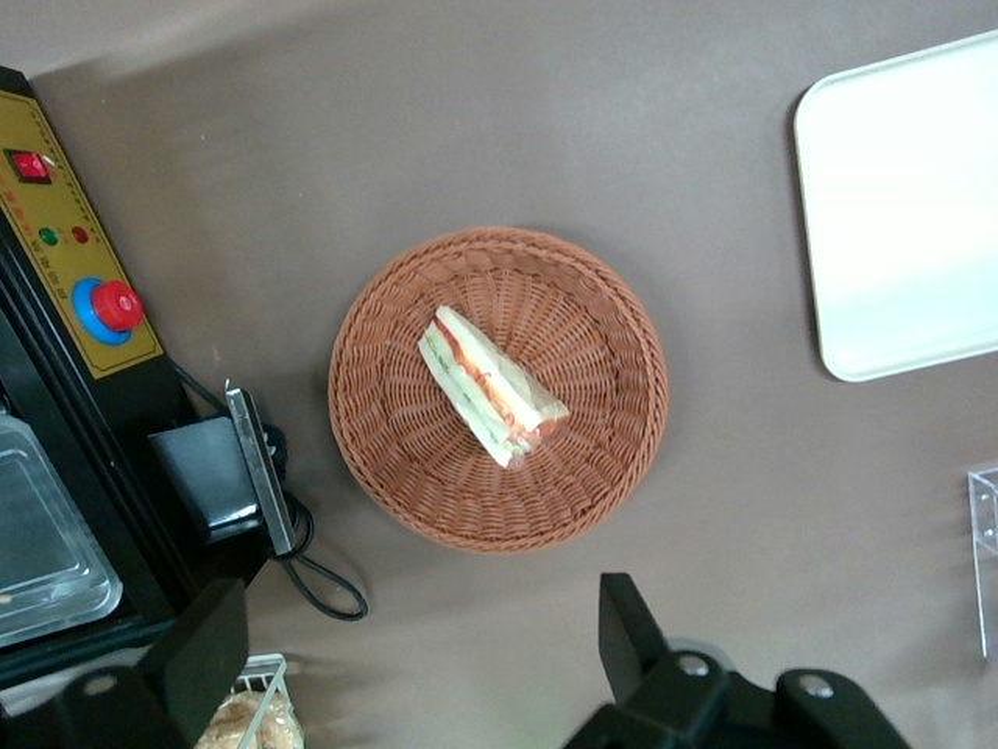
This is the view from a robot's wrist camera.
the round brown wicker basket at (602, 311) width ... 294 mm
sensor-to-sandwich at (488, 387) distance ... 483 mm
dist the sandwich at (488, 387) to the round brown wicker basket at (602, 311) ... 126 mm
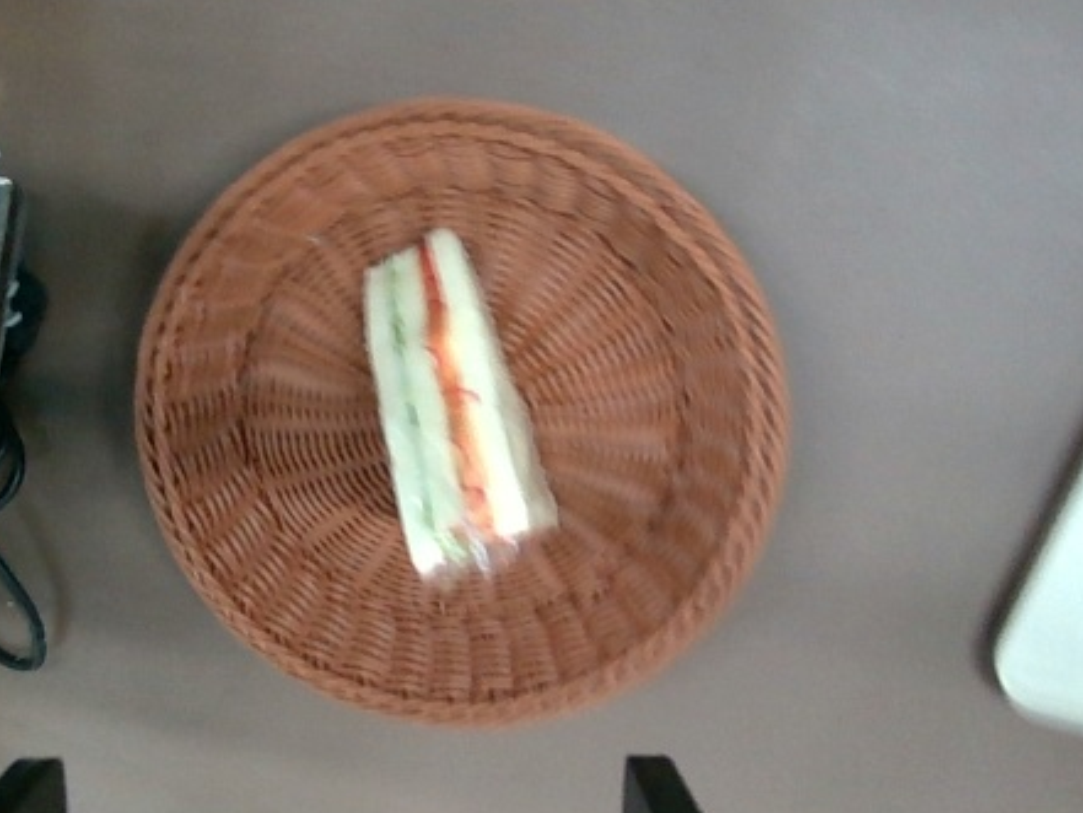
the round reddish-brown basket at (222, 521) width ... 292 mm
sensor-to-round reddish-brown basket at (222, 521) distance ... 480 mm
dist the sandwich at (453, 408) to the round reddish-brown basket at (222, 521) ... 155 mm
